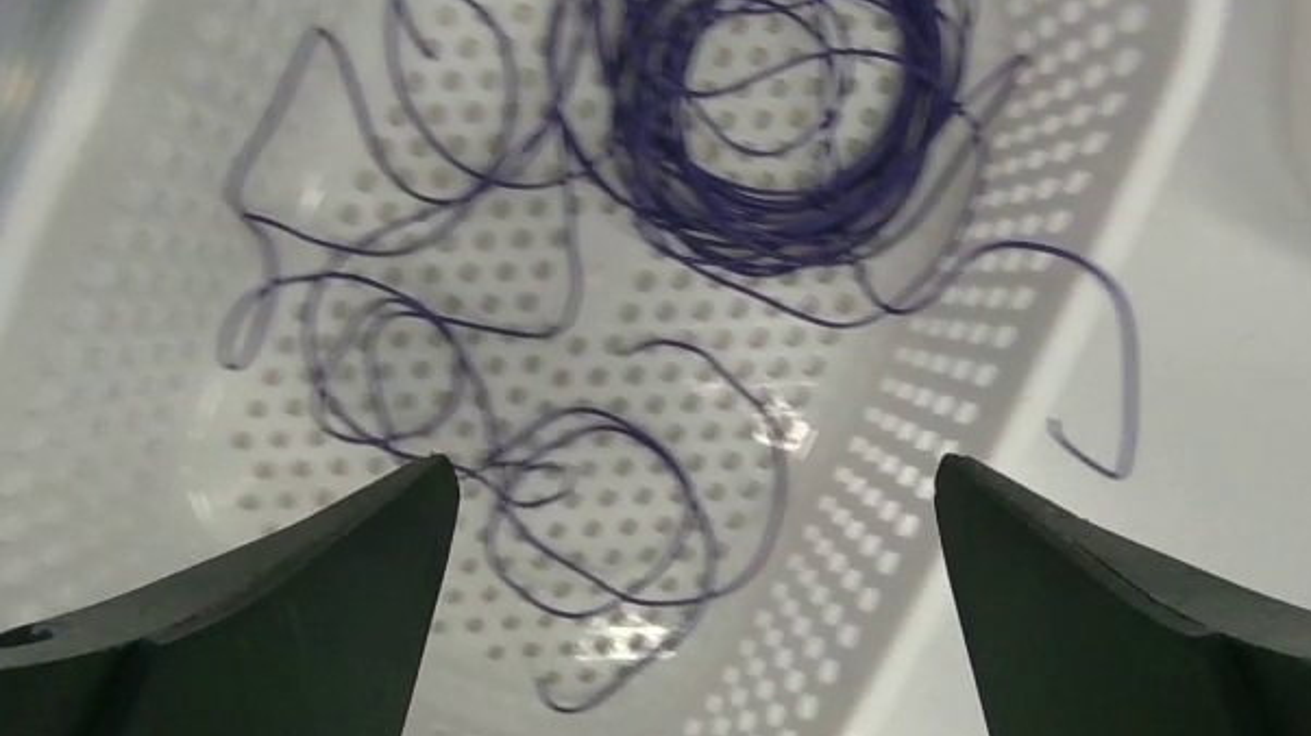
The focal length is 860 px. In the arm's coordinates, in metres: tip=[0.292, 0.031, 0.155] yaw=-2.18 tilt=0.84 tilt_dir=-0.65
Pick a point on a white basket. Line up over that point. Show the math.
White basket: pixel (153, 458)
Where the gripper would land: (676, 404)
Offset right in the picture ≈ -0.167 m
Offset up in the picture ≈ -0.015 m
Picture right, in the arm's axes = (cos(yaw), sin(yaw)) = (cos(-2.18), sin(-2.18)) = (-0.572, -0.820)
Picture up, in the arm's axes = (-sin(yaw), cos(yaw)) = (0.820, -0.572)
Move = offset right × picture right + offset up × picture up = -0.167 × (-0.572, -0.820) + (-0.015) × (0.820, -0.572) = (0.083, 0.146) m
Target = tip + move = (0.292, 0.031) + (0.083, 0.146) = (0.375, 0.177) m
Length of the move = √(0.083² + 0.146²) = 0.168 m
Lined up before moving (within 0.02 m)? 0.168 ≥ 0.02, so no
